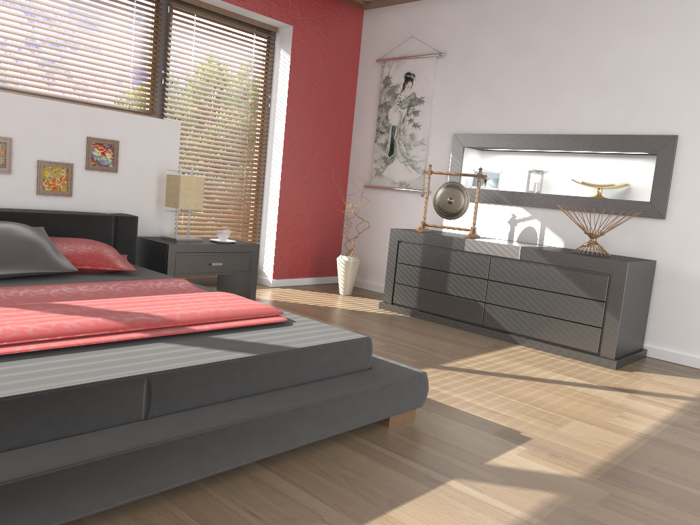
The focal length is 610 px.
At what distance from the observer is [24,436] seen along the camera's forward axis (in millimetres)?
1399

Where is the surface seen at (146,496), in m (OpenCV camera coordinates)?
(-0.50, 0.58, 1.49)

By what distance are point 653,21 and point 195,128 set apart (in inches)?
125

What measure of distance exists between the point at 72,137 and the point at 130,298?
1755mm

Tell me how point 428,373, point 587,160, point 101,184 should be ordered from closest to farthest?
point 428,373, point 101,184, point 587,160

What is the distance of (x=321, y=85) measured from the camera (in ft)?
16.8

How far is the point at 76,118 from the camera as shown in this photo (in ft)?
11.8

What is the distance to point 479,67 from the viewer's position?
4584mm

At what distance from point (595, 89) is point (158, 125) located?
9.48 ft

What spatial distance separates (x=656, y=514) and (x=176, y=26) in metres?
4.05

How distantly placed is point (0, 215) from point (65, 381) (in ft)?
6.99

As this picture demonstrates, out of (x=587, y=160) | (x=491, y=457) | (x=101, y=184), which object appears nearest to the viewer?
(x=491, y=457)

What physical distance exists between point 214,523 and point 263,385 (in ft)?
1.63

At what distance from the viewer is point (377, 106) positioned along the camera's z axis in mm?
5268

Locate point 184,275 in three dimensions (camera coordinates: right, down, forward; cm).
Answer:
(-104, 8, 379)

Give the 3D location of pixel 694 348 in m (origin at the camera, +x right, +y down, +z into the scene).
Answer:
(2.06, 0.51, 3.63)

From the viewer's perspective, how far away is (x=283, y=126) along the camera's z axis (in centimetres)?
491

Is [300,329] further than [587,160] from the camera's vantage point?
No

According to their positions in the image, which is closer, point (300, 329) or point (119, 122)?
point (300, 329)

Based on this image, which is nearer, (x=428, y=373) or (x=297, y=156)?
(x=428, y=373)

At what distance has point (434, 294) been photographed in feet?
13.9

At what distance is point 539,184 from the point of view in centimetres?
448

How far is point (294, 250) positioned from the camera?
5.18 meters
